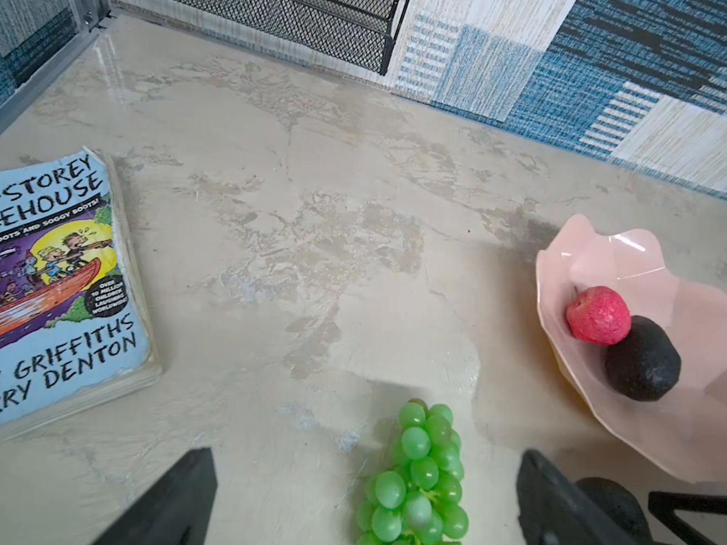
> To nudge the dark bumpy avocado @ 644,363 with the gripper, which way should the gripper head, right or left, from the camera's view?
right
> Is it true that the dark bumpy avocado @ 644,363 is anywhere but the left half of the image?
yes
